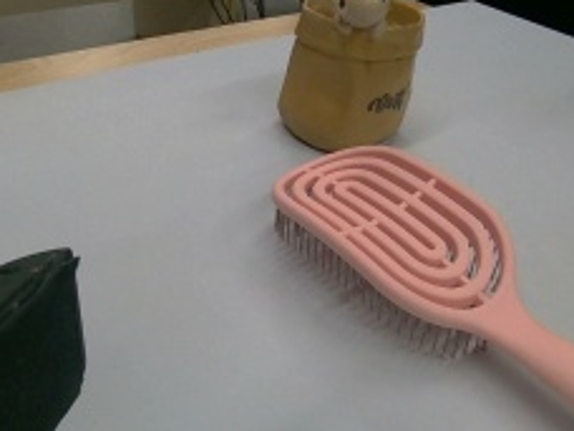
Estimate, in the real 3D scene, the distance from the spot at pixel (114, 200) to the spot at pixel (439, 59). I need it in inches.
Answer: about 13.5 inches
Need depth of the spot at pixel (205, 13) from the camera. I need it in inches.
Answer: about 67.3 inches
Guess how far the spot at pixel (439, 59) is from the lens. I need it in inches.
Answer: about 19.8 inches
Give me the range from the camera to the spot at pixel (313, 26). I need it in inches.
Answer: about 12.3 inches
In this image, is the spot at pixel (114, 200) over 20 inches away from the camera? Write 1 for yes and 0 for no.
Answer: 0
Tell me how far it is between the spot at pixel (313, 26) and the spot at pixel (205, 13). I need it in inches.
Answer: about 59.6 inches
